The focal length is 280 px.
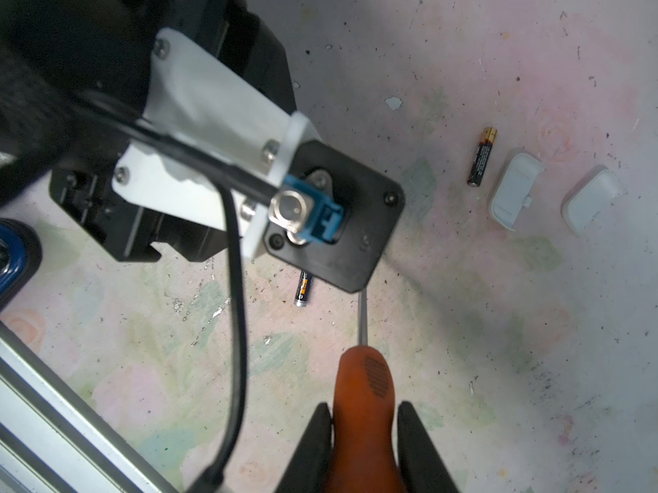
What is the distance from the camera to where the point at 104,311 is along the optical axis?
21.4cm

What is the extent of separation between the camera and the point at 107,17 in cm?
9.0

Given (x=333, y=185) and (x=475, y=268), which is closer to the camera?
(x=333, y=185)

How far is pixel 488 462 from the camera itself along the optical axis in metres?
0.225

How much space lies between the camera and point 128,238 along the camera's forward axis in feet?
0.364

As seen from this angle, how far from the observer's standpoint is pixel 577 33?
21.7 centimetres

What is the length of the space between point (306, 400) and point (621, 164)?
33.1 cm

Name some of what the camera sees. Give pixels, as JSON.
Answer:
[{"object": "screwdriver", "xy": [364, 384]}]

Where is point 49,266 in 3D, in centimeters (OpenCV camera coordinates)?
(-18.7, 1.3, 21.2)

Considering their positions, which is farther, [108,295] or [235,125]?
[108,295]

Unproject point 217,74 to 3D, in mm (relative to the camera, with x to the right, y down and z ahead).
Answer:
(-34, -50, 94)

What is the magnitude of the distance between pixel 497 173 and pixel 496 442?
0.722ft

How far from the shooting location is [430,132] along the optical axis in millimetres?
216

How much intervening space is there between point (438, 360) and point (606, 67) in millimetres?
276

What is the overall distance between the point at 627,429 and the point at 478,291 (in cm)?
20.7

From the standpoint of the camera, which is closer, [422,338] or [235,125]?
[235,125]

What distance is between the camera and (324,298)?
0.217m

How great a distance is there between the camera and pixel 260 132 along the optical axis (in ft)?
0.302
